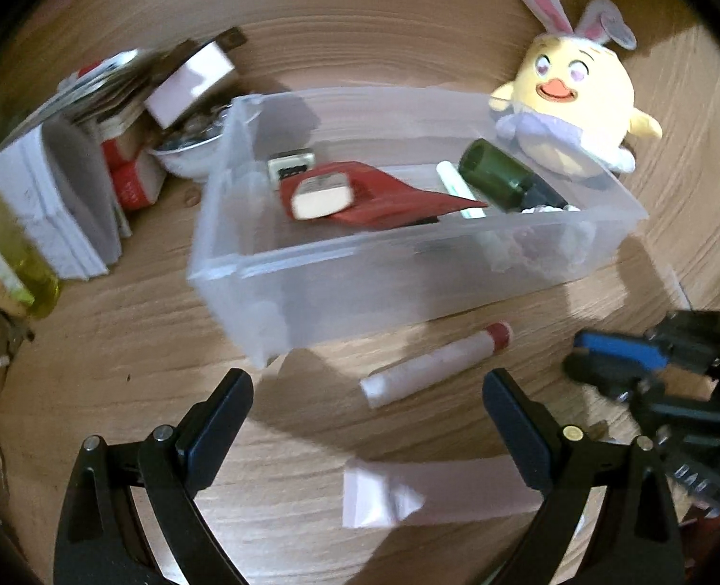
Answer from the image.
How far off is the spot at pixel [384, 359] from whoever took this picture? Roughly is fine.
around 14 centimetres

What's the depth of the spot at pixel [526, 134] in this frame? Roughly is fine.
around 22 centimetres

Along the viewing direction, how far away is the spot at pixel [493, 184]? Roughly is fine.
around 20 centimetres

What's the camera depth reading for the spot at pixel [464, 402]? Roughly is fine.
around 13 centimetres

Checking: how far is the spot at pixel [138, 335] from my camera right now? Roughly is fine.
around 14 centimetres

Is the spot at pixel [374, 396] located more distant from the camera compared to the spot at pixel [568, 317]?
no

